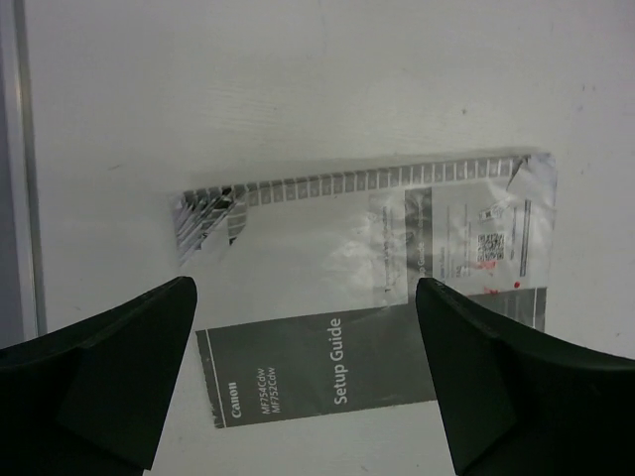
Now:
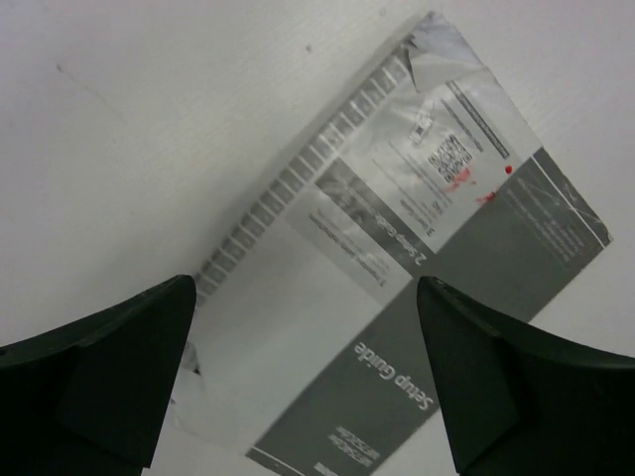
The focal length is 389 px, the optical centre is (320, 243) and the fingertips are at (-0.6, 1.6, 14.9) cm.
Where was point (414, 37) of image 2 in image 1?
[530, 158]
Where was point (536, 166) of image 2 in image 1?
[533, 297]
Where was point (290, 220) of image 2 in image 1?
[369, 200]
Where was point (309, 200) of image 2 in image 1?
[392, 197]
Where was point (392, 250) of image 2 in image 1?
[411, 273]
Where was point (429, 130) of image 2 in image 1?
[493, 219]
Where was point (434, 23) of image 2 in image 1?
[547, 160]
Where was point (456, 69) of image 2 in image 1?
[538, 197]
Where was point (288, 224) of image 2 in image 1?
[367, 201]
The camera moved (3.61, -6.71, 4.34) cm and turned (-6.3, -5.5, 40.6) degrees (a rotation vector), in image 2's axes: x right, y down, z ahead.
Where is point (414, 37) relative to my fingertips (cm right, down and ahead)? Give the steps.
In image 1: (530, 158)
Lens distortion: small
With the camera's turn undone = (530, 158) rotated by (6.3, 5.5, -40.6) degrees = (455, -34)
Disparity in y = -34 - 37 = -71 px
Pixels from centre = -34 - 243 = -277 px
Depth = (focal length * move down - pixels from centre * move ahead) / disparity = (389 * (-6.71) - (-277) * 4.34) / (-71) = (-2610.19 - (-1202.18)) / (-71) = -1408.01 / (-71) = 19.8 cm
Right of the camera: about 4.9 cm
Down from the camera: about -10.6 cm
From the fingertips = (right, down, depth) - fingertips = (4.9, -10.6, 19.8) - (-0.6, 1.6, 14.9) = (5.5, -12.2, 4.9) cm
Between the fingers? no
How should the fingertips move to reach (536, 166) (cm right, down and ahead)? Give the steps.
In image 1: (533, 297)
Lens distortion: small
With the camera's turn undone = (533, 297) rotated by (6.3, 5.5, -40.6) degrees = (552, 84)
Disparity in y = 84 - 166 = -82 px
Pixels from centre = 84 - 243 = -159 px
Depth = (focal length * move down - pixels from centre * move ahead) / disparity = (389 * (-6.71) - (-159) * 4.34) / (-82) = (-2610.19 - (-690.06)) / (-82) = -1920.13 / (-82) = 23.4 cm
Right of the camera: about 13.2 cm
Down from the camera: about -4.7 cm
From the fingertips = (right, down, depth) - fingertips = (13.2, -4.7, 23.4) - (-0.6, 1.6, 14.9) = (13.8, -6.3, 8.5) cm
Between the fingers? no
